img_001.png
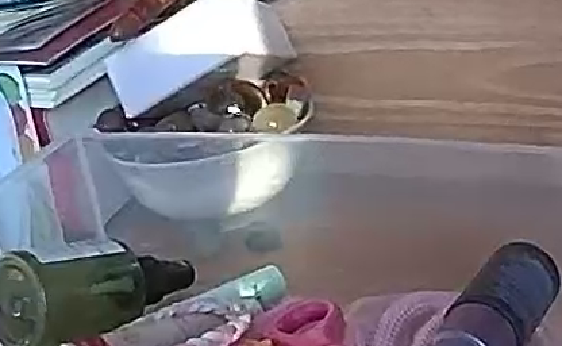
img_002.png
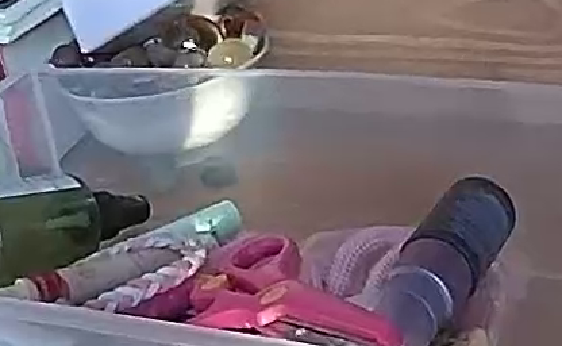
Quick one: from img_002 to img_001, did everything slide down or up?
down
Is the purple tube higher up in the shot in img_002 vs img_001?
yes
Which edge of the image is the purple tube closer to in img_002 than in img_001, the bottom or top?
top
